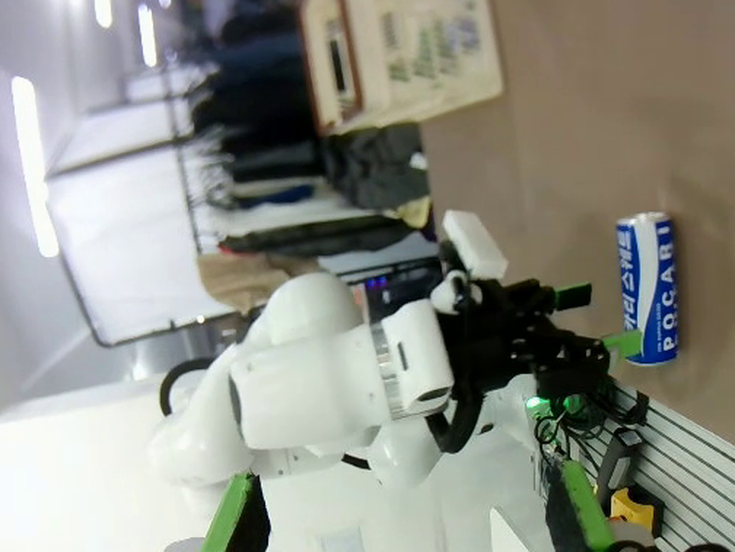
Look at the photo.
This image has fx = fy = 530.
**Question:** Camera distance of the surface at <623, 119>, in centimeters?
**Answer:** around 46 cm

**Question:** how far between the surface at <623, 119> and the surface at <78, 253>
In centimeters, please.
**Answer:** around 202 cm

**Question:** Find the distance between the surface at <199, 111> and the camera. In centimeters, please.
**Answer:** around 180 cm

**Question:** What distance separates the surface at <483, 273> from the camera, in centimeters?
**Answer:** around 41 cm

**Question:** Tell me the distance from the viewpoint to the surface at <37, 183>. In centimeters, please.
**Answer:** around 177 cm

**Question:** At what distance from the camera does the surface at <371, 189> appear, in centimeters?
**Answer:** around 171 cm

